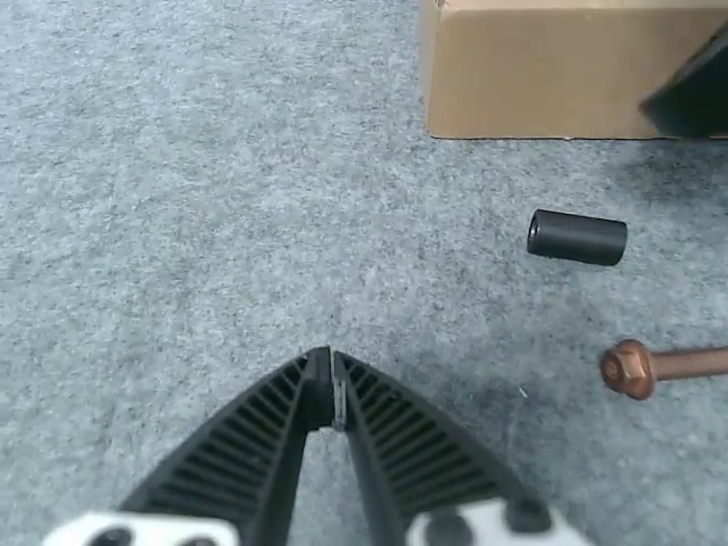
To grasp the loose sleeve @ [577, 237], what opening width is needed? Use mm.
19 mm
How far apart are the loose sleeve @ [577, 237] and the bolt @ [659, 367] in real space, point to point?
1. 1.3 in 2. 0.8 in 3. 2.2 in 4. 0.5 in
3. 2.2 in
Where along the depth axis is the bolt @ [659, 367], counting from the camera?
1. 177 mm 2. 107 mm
1. 177 mm
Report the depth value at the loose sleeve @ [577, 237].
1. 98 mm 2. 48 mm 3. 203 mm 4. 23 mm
3. 203 mm
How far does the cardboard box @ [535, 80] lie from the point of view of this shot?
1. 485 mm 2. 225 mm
2. 225 mm
